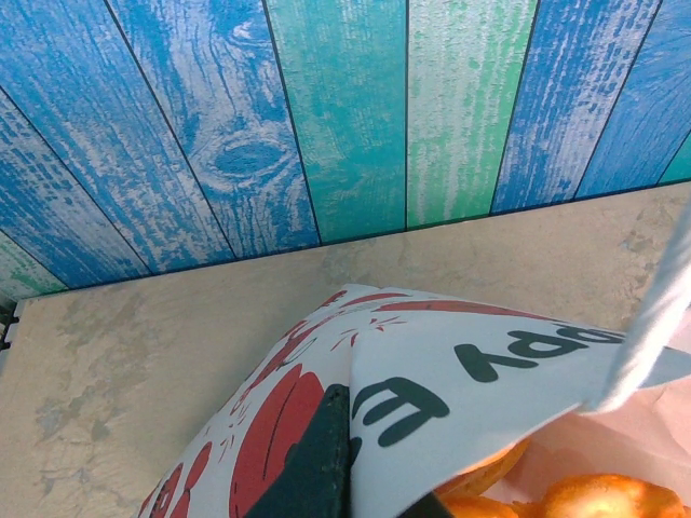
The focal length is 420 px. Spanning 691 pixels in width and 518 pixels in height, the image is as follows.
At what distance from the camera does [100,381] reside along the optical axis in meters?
0.381

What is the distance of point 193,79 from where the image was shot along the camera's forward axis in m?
0.305

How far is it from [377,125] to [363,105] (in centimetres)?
2.4

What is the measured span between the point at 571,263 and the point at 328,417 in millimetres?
391

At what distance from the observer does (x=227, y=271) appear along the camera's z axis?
1.435ft

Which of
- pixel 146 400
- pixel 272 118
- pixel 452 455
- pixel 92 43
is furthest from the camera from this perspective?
pixel 146 400

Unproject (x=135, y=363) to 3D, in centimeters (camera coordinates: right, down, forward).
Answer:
(-19.7, 9.6, 38.8)

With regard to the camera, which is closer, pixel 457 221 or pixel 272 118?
pixel 272 118

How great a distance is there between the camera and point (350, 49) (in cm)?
30.4

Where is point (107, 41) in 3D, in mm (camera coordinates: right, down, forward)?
(-159, -144, 276)

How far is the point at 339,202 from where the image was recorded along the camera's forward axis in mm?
423

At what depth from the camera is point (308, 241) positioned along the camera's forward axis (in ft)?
1.512

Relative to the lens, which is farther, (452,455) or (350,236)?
(350,236)

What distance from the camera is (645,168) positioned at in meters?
0.443

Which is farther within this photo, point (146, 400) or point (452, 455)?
point (146, 400)

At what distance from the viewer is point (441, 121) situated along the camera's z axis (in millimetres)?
364

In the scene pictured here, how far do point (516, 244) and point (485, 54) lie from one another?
185mm

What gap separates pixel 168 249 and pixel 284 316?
0.489 ft

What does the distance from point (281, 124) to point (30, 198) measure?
23.0 cm

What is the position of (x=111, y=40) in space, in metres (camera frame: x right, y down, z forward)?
(-0.156, -0.145, 0.276)

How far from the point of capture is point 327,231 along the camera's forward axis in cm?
45.3

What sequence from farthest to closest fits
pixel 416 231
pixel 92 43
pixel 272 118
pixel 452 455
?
pixel 416 231
pixel 272 118
pixel 92 43
pixel 452 455

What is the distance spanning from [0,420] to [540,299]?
496 mm
